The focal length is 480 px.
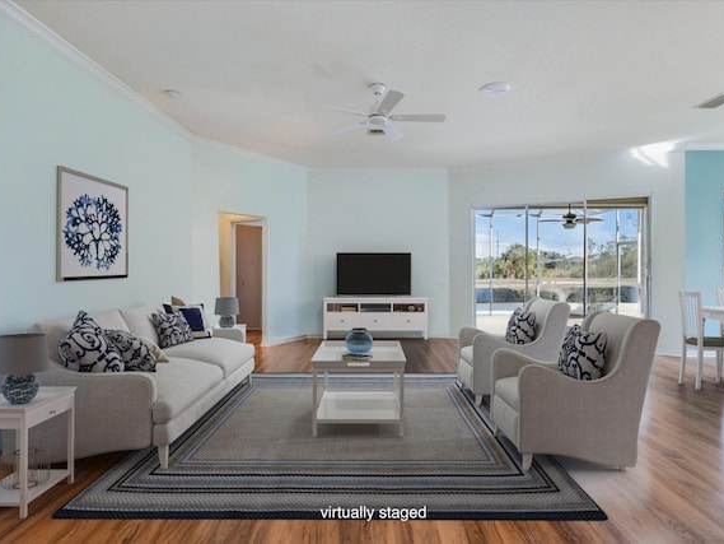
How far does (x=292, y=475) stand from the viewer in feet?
9.09

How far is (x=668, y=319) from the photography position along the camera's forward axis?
6.42 metres

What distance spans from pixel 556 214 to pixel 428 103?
3.82 meters

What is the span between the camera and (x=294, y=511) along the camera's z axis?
93.4 inches

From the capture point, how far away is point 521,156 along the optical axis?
695 centimetres

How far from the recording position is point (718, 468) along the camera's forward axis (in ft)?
9.38

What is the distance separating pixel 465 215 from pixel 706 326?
12.0ft

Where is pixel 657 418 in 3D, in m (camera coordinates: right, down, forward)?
(2.36, 1.17, 3.80)

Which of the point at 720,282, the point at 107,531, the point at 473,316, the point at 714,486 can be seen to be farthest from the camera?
the point at 473,316

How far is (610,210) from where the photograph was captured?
284 inches

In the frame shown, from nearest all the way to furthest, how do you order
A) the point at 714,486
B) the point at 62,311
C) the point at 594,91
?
1. the point at 714,486
2. the point at 62,311
3. the point at 594,91

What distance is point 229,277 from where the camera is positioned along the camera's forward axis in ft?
28.4

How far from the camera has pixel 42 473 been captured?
105 inches

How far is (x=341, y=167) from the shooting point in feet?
25.9

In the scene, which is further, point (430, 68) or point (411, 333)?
point (411, 333)

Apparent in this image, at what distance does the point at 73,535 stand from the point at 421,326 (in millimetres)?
5937

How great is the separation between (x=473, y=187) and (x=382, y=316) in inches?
99.5

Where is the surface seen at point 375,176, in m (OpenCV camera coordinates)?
(0.24, -1.58, 7.97)

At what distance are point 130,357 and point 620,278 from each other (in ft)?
22.6

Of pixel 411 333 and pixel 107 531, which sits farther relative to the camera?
pixel 411 333

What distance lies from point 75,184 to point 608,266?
701 cm

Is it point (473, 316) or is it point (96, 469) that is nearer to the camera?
point (96, 469)

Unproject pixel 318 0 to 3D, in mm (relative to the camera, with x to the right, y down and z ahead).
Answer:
(-256, -1614, 2876)
